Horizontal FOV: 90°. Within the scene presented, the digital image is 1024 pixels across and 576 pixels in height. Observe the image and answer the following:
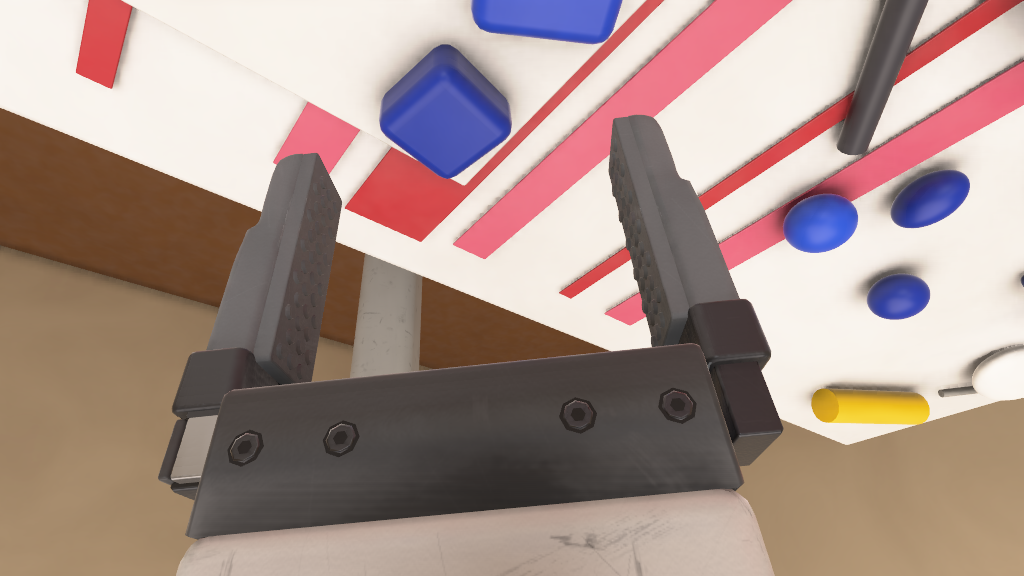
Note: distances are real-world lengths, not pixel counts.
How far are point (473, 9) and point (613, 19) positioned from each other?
0.056m

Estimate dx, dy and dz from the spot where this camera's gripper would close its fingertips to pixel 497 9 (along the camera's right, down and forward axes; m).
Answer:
(0.005, -0.076, 0.071)

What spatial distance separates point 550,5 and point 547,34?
0.039 ft

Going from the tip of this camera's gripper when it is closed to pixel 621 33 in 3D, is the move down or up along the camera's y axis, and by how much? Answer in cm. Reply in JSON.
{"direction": "up", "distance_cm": 8.6}

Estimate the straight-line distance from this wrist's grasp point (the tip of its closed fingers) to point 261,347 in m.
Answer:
0.065

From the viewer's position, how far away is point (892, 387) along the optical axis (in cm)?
63.1

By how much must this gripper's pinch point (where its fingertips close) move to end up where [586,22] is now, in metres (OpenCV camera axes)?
(0.040, -0.075, 0.078)

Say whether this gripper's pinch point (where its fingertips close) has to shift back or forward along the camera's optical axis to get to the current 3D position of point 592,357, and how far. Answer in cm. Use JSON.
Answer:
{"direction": "back", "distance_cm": 5.4}

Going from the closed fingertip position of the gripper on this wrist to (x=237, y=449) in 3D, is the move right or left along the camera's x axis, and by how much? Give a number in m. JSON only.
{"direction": "left", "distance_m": 0.026}

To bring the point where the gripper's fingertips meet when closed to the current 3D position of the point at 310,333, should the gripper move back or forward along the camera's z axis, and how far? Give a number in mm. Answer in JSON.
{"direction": "back", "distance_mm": 22}

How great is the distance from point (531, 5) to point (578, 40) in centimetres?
2.6

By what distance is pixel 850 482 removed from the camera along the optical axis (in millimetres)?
1481

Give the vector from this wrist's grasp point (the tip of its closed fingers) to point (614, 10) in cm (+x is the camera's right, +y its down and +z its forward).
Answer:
(5.1, -7.8, 7.6)

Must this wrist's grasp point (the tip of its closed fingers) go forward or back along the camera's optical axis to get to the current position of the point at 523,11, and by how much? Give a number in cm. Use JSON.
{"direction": "forward", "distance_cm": 7.3}

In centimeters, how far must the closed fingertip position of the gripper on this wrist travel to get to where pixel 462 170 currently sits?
14.2

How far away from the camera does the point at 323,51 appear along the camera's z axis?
230 mm

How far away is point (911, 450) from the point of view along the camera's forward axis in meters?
1.398

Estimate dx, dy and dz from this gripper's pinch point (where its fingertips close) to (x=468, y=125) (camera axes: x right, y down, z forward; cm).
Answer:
(-1.0, -4.5, 11.3)

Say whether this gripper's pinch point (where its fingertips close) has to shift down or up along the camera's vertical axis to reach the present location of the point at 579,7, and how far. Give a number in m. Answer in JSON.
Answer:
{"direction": "up", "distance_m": 0.078}

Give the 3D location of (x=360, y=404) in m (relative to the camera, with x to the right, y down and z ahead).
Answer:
(-0.021, 0.016, 0.070)
